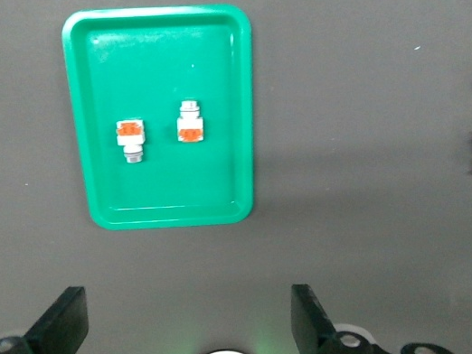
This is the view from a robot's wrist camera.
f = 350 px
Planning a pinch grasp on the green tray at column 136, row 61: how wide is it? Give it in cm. Approximately 26.4 centimetres.
